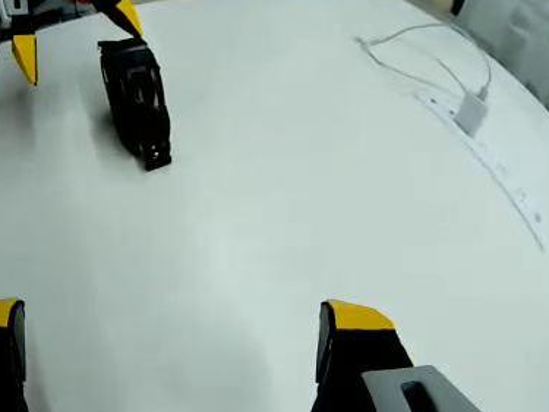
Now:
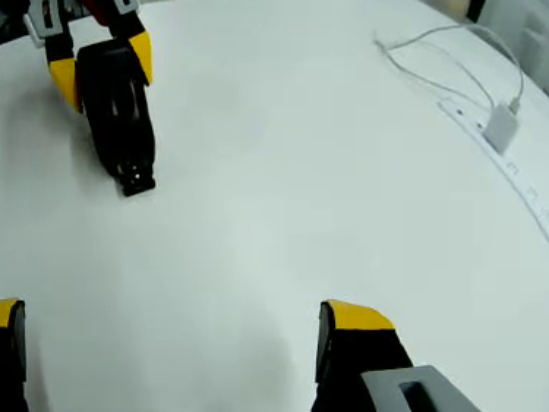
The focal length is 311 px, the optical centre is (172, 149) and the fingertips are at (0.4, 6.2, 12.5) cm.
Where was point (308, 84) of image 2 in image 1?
[294, 78]
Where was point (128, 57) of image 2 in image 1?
[144, 54]
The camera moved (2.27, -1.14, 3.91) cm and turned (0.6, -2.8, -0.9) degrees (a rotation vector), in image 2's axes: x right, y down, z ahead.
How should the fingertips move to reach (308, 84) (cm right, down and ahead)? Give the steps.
In image 1: (294, 78)
Lens distortion: too large to triangulate
Estimated depth ≈ 30.9 cm
Right of the camera ≈ 14.8 cm
Down from the camera ≈ -7.1 cm
From the fingertips = (right, down, depth) − fingertips = (14.8, -7.1, 30.9) − (0.4, 6.2, 12.5) = (14.4, -13.3, 18.4) cm
Is that point where the fingertips would close? no
